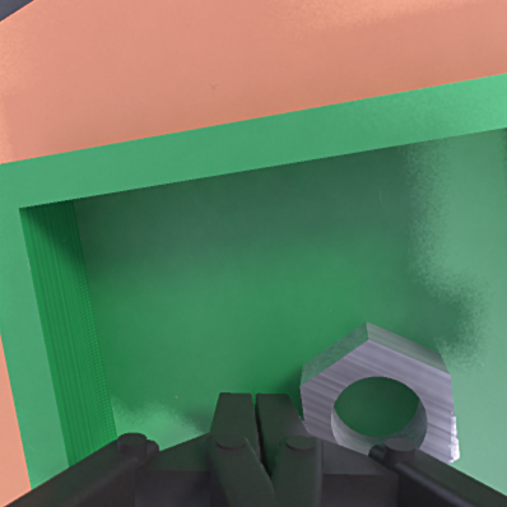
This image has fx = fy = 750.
> Gripper pointing at the point at <200, 263> with under 20 millimeters of offset from its axis? Write 1 for yes and 0 for no.
0
> Please say if the tray at <319, 269> is on the left or right of the tool. Tell me briefly.
Right, no doubt.
> Find the left/right offset of the nut at <381, 359> relative to the tips of the gripper. Measure in millimetres. Tell me briefly.
21 millimeters to the right or so.
